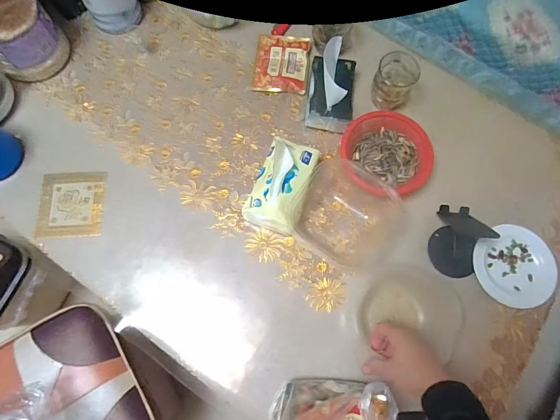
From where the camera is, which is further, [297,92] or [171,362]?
[297,92]

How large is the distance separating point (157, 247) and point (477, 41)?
1.027 m

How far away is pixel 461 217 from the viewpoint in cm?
65.7

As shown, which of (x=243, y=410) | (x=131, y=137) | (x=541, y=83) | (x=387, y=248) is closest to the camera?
(x=243, y=410)

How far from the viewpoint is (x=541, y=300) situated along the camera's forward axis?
24.43 inches

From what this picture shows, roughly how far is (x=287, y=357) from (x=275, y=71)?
559 millimetres

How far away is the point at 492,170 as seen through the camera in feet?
2.309

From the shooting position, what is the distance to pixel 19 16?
67.0 cm

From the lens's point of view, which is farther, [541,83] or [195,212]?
[541,83]

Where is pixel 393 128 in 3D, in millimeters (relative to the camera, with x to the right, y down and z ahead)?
(220, -157, 691)

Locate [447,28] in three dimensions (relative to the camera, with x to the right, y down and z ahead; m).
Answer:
(0.484, -0.525, 1.027)

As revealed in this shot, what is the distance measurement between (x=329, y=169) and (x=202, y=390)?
0.451 meters

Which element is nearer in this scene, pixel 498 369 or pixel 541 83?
pixel 498 369

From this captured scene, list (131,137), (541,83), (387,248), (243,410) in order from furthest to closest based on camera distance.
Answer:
(541,83) → (131,137) → (387,248) → (243,410)

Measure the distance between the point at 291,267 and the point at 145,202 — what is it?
0.294 m

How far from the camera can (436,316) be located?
23.40 inches

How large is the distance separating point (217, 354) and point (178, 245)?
201 mm

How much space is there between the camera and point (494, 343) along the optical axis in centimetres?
61.1

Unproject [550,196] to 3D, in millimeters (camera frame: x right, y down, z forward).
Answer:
(526, -26, 685)

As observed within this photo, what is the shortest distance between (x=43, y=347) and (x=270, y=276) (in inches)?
19.77

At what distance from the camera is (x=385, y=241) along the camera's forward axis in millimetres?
642

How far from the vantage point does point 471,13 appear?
3.195 feet

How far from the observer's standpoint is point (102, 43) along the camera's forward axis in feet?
2.561
